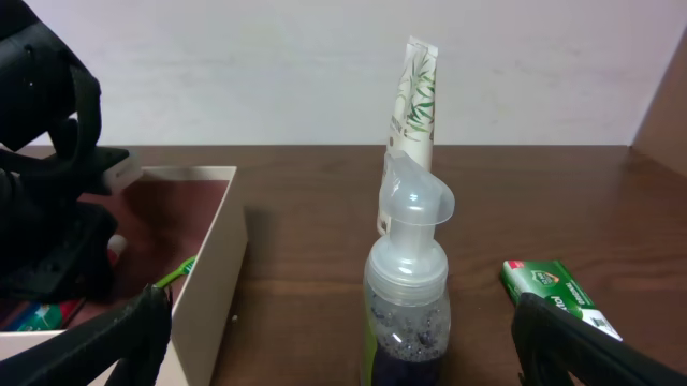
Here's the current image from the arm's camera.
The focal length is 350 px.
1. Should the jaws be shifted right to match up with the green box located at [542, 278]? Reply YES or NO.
YES
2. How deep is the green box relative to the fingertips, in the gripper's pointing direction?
172 mm
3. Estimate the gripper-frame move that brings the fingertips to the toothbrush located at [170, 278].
162 mm to the left, 139 mm down and 191 mm forward
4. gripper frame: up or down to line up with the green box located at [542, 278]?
down
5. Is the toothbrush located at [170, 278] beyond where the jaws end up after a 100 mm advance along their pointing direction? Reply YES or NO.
YES
